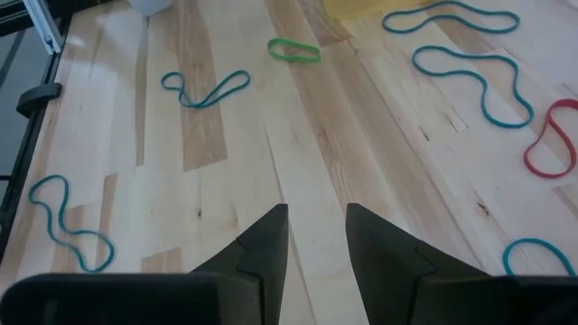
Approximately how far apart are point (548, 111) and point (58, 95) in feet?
1.824

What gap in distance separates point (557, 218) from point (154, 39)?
1.623 feet

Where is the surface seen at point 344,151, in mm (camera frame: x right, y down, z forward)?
(50, -13, 271)

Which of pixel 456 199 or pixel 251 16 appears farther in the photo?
pixel 251 16

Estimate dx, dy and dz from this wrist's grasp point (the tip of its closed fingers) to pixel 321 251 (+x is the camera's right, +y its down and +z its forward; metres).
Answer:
(0.014, 0.049, 0.121)

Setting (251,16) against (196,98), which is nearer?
(196,98)

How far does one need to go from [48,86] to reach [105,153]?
173mm

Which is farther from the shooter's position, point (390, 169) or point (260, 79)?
point (260, 79)

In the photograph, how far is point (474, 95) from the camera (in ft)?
0.907

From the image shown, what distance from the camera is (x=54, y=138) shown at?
35.3cm

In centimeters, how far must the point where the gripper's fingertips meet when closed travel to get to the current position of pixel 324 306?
13.2

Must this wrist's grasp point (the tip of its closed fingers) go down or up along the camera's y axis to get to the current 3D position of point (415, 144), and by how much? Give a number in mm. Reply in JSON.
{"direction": "up", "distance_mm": 36}

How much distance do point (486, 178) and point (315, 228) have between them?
5.65 inches

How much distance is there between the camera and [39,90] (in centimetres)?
39.5

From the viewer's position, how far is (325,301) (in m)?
0.212

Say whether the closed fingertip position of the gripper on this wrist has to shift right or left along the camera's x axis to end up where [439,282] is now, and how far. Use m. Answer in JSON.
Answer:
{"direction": "right", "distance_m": 0.017}

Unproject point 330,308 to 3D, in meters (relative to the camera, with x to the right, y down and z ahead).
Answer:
(0.029, 0.102, 0.209)

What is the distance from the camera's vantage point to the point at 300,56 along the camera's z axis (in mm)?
342

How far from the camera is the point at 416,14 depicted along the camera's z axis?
1.138 feet

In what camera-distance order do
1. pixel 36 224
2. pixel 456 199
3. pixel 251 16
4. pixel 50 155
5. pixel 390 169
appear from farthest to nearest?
pixel 251 16 > pixel 50 155 > pixel 36 224 > pixel 390 169 > pixel 456 199

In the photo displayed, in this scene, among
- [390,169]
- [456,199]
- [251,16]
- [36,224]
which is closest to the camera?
[456,199]

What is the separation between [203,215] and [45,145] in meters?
0.242

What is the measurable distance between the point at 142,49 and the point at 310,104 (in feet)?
0.902

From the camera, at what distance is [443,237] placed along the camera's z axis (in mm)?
218

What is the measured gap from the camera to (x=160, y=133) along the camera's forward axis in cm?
32.5

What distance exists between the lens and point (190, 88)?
1.161ft

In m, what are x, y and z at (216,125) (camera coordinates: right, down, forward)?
(-0.079, -0.043, 0.316)
